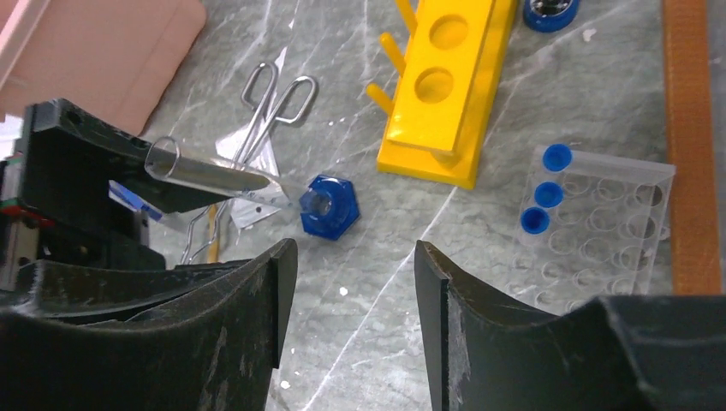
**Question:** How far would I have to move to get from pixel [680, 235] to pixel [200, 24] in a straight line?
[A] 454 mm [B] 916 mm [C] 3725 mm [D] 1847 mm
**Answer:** A

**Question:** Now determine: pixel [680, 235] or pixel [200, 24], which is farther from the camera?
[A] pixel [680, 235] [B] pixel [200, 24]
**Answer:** B

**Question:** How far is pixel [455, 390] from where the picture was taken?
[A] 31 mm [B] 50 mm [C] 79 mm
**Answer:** C

